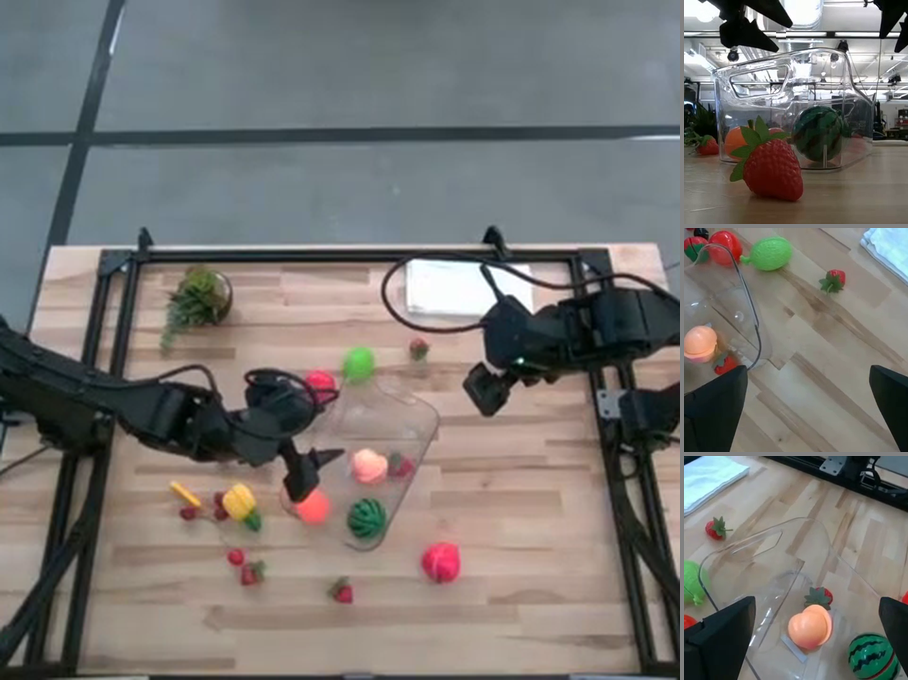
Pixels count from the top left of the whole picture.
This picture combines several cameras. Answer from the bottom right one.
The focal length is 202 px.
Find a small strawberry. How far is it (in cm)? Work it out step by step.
Location: (818, 595)
Edges: (807, 595), (832, 599)
Apparent span = √((832 - 807)² + (599 - 595)²) = 25 px
Physical span ≈ 3.7 cm
Depth = focal length × physical span / apparent span = 202 × 3.7 / 25 = 29.9 cm
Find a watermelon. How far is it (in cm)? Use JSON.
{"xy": [872, 654], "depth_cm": 23.1}
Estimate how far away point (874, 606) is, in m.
0.338
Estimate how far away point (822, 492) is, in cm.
49.9
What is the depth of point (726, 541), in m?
0.366
